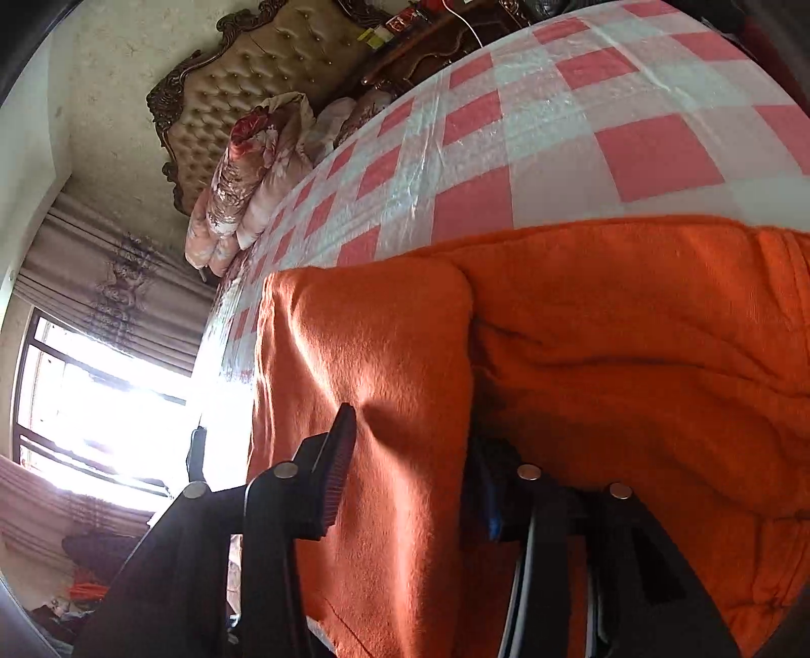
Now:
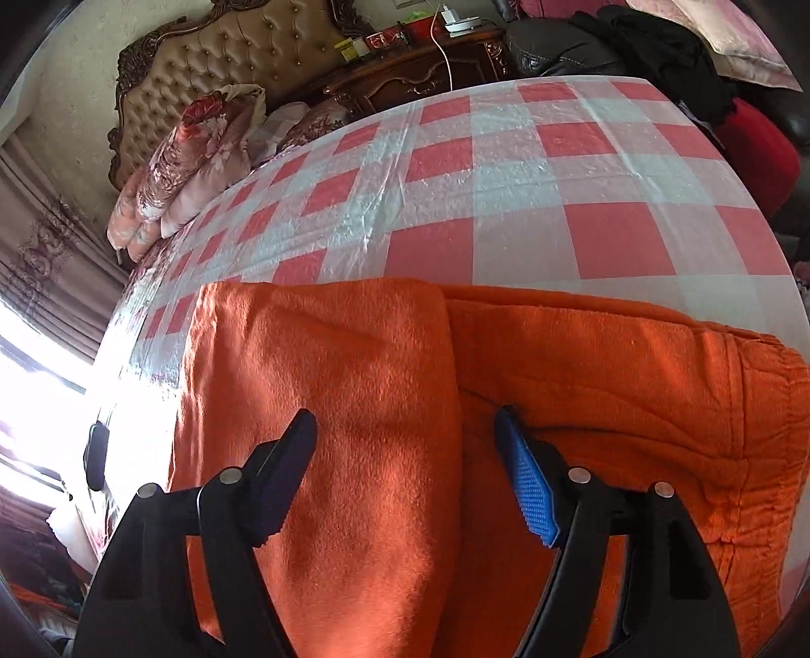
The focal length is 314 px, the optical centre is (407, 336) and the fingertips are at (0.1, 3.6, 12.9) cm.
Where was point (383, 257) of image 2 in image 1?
[430, 221]
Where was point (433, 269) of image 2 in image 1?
[476, 221]
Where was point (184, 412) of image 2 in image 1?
[258, 394]
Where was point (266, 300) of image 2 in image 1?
[309, 280]
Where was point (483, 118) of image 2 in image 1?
[505, 69]
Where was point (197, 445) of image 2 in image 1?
[270, 422]
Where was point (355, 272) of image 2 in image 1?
[406, 240]
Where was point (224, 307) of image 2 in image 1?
[278, 292]
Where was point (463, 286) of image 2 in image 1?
[502, 231]
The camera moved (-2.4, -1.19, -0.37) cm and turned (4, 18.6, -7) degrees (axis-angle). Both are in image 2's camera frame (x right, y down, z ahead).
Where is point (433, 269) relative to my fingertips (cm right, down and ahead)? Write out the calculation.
In image 1: (476, 221)
Lens distortion: too large to triangulate
Depth by eye ~ 17.2 cm
Right of the camera = (x - centre x) * depth / focal length = (433 - 407) * 17.2 / 314 = 1.4 cm
Down from the camera = (y - centre y) * depth / focal length = (269 - 336) * 17.2 / 314 = -3.7 cm
Offset = (right, down, depth) - fingertips = (1.4, -3.7, 17.2) - (0.1, 3.6, 12.9) = (1.3, -7.3, 4.3) cm
Between the fingers? no
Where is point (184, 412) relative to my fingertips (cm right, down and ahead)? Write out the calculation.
In image 1: (258, 394)
Lens distortion: too large to triangulate
Depth by eye ~ 15.8 cm
Right of the camera ~ -14.3 cm
Down from the camera ~ 4.8 cm
Offset = (right, down, depth) - fingertips = (-14.3, 4.8, 15.8) - (0.1, 3.6, 12.9) = (-14.4, 1.2, 2.9) cm
Between the fingers? no
